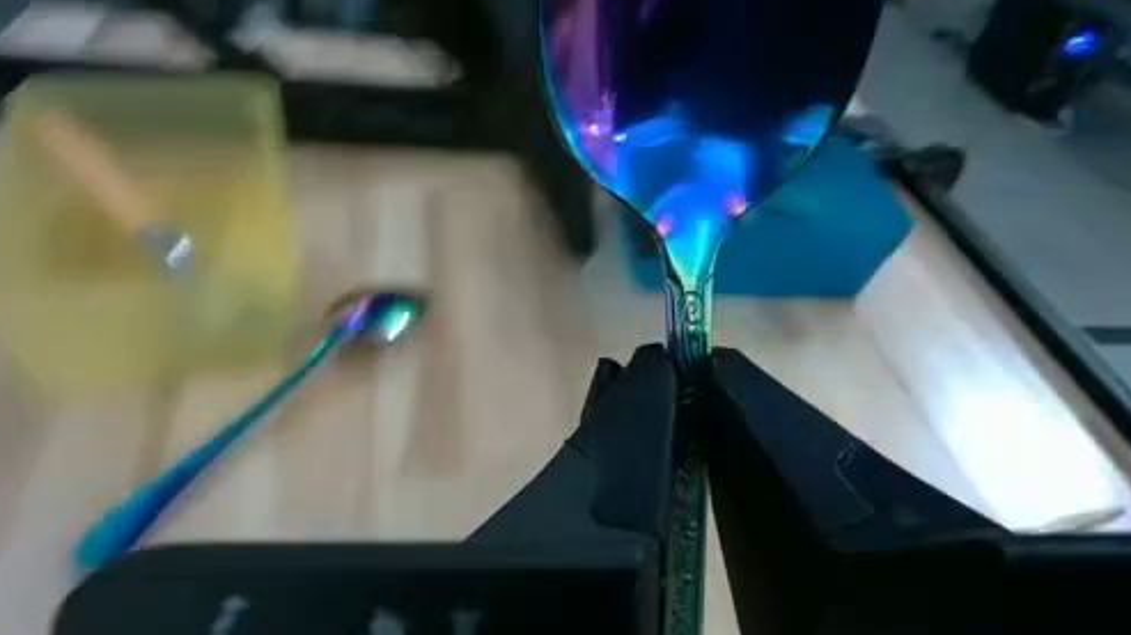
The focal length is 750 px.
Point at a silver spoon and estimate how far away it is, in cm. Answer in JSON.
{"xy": [372, 315], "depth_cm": 40.2}
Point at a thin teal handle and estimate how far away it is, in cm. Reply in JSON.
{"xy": [122, 526], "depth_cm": 29.2}
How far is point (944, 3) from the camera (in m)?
4.26
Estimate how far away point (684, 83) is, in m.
0.10
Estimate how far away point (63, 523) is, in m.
0.29
